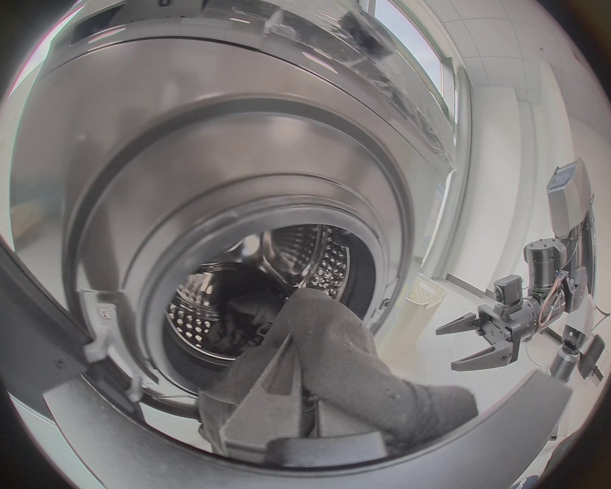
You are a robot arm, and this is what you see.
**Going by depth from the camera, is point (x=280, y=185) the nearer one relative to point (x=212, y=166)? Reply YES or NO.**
NO

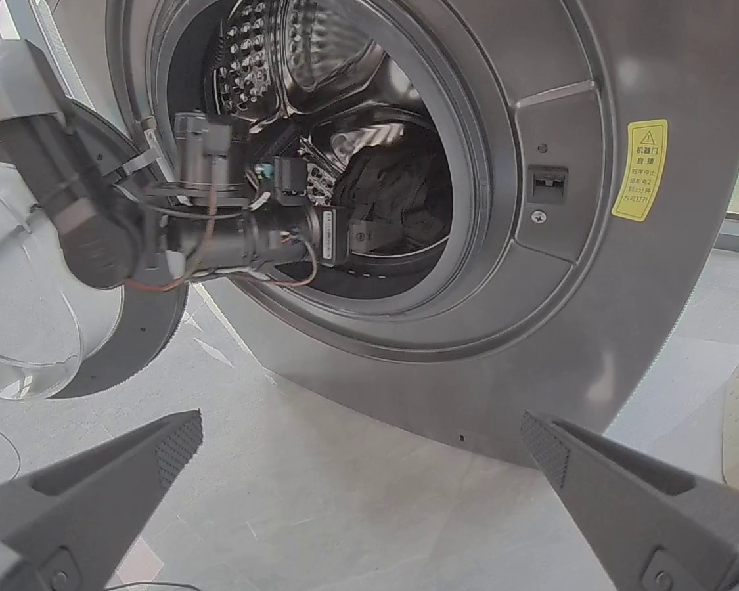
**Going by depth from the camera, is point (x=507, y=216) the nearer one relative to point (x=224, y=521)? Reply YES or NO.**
YES

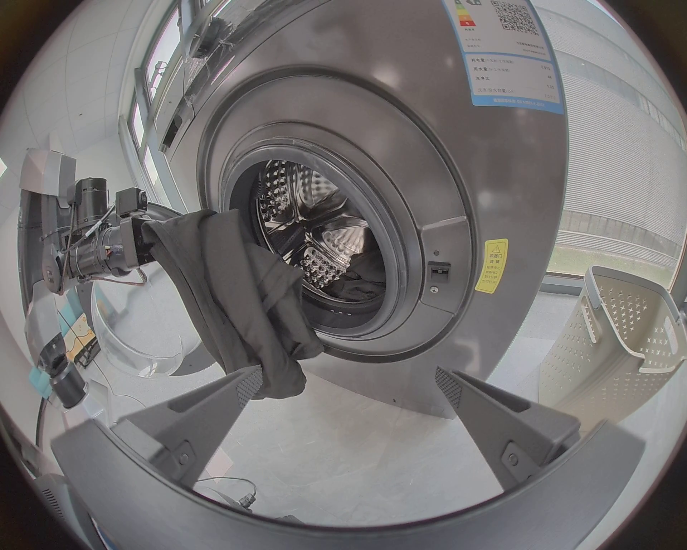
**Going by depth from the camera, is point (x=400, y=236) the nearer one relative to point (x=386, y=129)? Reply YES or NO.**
NO

